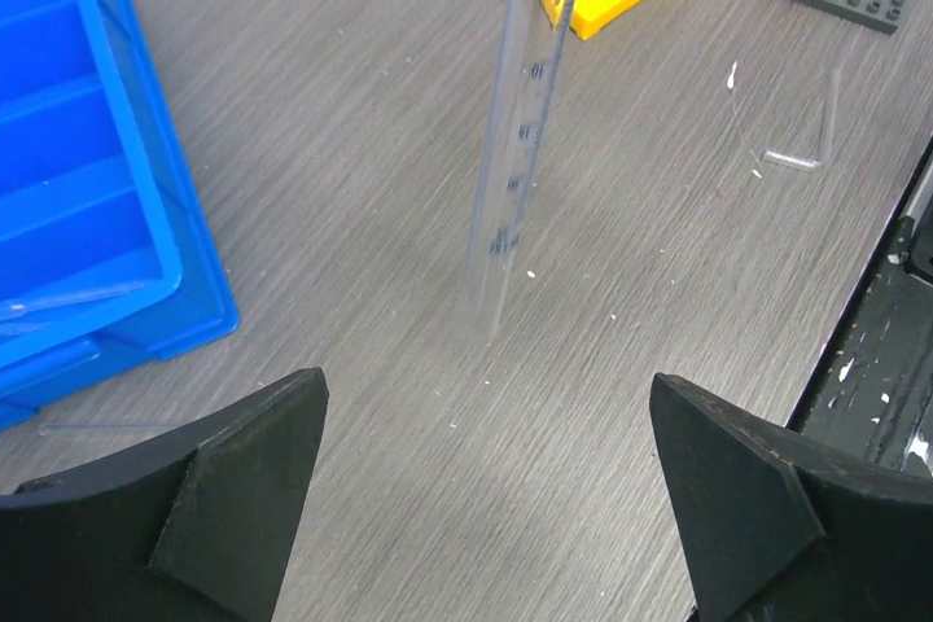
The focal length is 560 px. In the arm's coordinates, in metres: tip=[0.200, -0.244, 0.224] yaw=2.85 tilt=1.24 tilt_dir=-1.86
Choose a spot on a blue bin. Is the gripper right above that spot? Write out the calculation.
Blue bin: at (74, 213)
Where the gripper would land: (495, 464)
Error right in the image ≈ -0.251 m
Error up in the image ≈ 0.140 m
Image right, in the arm's axes = (cos(yaw), sin(yaw)) = (cos(2.85), sin(2.85)) = (-0.958, 0.287)
Image up, in the arm's axes = (-sin(yaw), cos(yaw)) = (-0.287, -0.958)
Move = error right × image right + error up × image up = -0.251 × (-0.958, 0.287) + 0.140 × (-0.287, -0.958) = (0.200, -0.206) m
Goal = tip + move = (0.200, -0.244) + (0.200, -0.206) = (0.400, -0.450) m
Distance to move = √(0.200² + (-0.206)²) = 0.287 m
Lined up (within 0.02 m)? 0.287 ≥ 0.02, so no
